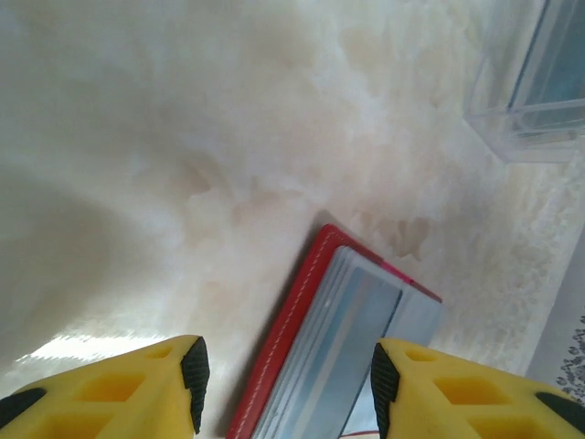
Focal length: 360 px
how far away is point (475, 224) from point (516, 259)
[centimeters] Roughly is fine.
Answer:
16 cm.
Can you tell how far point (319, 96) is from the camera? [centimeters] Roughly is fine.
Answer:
14 cm.
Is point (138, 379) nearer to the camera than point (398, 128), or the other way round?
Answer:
Point (138, 379).
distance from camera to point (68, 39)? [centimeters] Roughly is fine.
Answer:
8 cm.
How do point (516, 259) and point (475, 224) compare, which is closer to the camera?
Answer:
Point (475, 224).
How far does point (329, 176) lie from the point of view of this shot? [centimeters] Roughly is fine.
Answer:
15 cm.
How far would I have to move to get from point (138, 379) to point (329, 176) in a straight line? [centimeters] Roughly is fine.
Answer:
11 cm.
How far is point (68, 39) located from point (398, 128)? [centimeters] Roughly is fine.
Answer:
14 cm.
